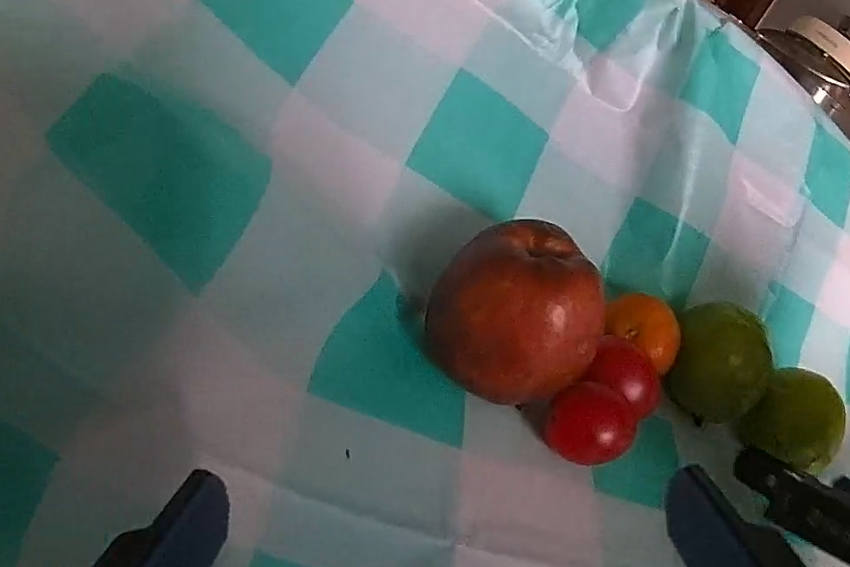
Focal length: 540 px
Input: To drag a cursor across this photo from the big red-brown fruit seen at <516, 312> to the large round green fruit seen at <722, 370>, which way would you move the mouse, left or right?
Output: right
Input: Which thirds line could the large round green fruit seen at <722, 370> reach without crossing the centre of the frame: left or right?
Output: right
